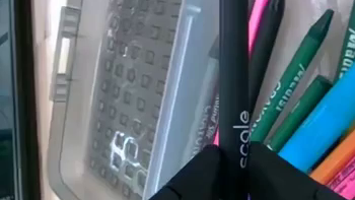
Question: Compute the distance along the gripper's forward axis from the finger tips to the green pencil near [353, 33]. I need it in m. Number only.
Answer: 0.033

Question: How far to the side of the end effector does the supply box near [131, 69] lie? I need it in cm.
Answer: left: 6.5

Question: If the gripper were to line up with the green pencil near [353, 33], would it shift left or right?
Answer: right

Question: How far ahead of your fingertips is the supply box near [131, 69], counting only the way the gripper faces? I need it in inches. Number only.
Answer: 5.5

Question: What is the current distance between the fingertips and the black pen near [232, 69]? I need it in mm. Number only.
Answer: 31

